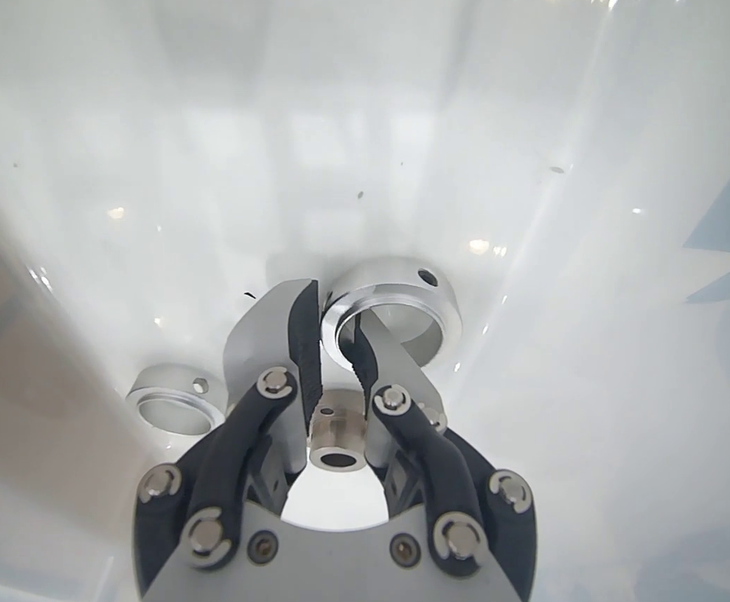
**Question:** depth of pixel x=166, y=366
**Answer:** ~15.0 centimetres

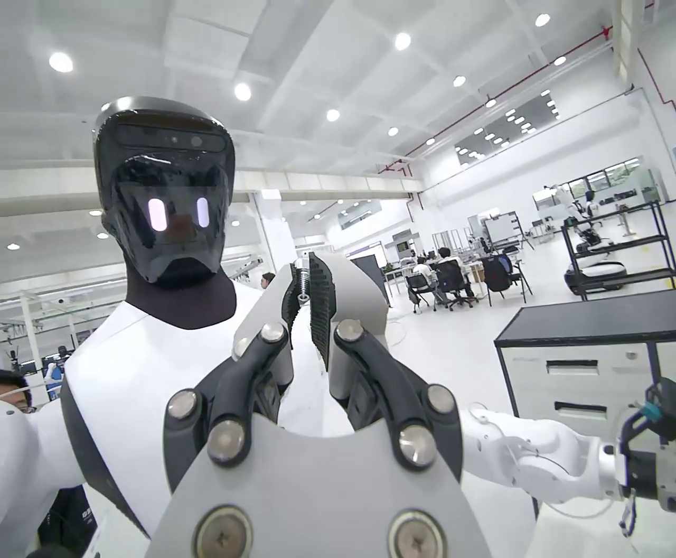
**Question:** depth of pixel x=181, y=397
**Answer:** ~7.1 centimetres

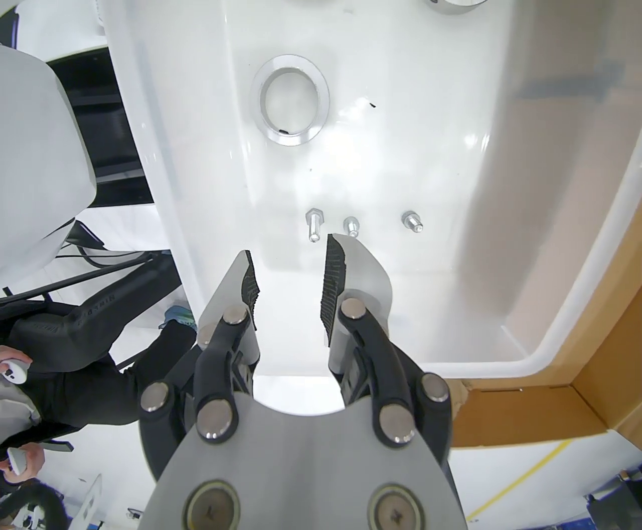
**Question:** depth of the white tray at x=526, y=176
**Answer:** ~13.2 centimetres

